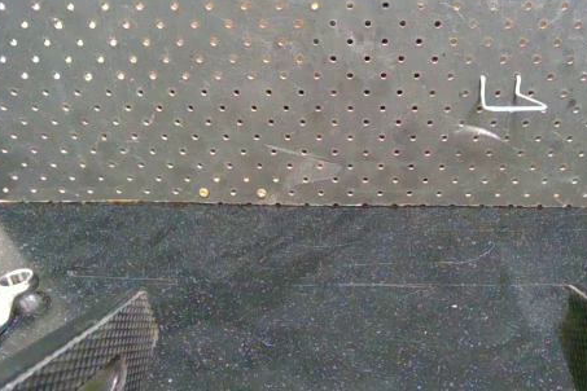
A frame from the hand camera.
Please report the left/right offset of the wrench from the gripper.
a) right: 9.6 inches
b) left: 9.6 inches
b) left: 9.6 inches
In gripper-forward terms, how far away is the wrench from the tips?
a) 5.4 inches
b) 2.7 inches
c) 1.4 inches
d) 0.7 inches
a) 5.4 inches
